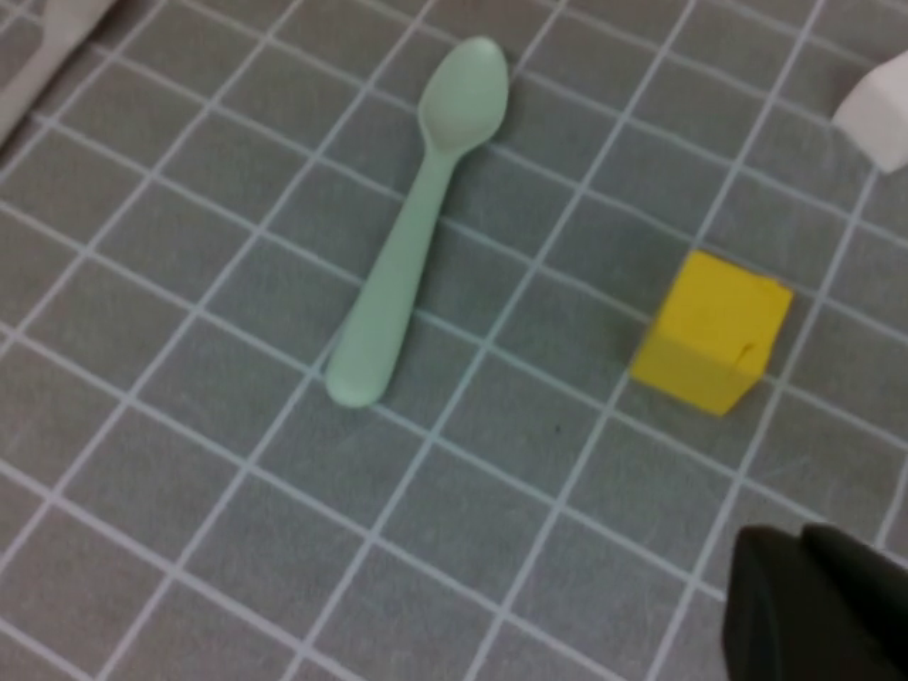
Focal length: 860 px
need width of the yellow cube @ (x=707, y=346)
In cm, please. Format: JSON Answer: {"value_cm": 3.6}
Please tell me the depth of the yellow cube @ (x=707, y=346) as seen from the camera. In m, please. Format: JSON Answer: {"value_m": 0.270}
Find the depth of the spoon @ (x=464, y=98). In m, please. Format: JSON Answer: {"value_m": 0.341}
